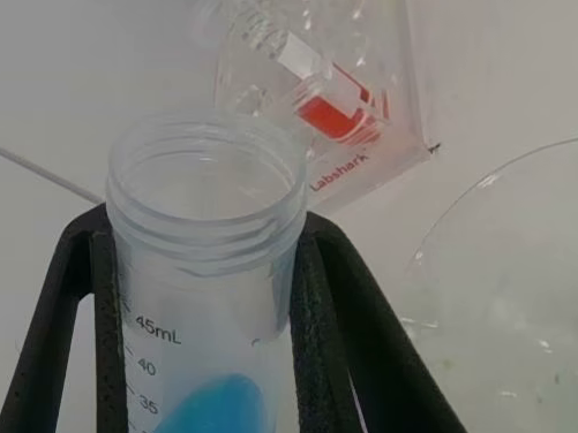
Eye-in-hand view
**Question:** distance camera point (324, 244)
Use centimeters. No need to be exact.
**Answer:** 12

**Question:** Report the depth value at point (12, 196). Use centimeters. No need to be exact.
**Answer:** 38

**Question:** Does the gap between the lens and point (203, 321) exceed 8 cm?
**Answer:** yes

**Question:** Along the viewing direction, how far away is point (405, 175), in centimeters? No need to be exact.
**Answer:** 38

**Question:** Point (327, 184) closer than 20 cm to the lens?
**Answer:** no

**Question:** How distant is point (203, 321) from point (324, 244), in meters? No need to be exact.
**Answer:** 0.02

